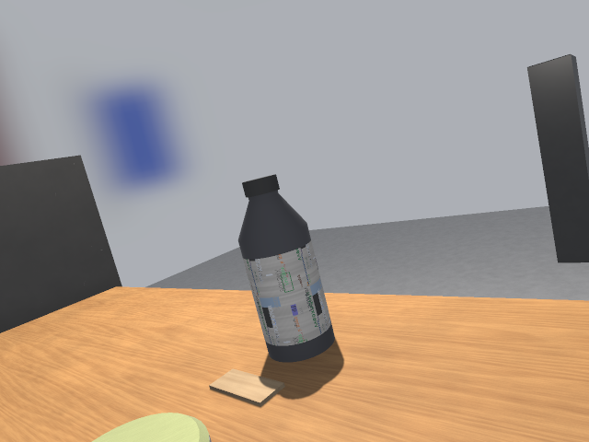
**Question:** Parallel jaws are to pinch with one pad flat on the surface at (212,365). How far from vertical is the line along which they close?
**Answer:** 0°

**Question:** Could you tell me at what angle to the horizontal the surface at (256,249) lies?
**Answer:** 90°

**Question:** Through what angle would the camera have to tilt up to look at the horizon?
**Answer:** 8°

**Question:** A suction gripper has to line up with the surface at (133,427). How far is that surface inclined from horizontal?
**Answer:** 0°

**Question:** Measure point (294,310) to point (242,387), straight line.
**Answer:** 2.8 inches

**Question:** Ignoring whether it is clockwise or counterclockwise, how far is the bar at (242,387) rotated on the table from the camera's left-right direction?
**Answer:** 42°

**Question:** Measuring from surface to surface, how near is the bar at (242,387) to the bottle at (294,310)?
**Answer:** 1.0 inches

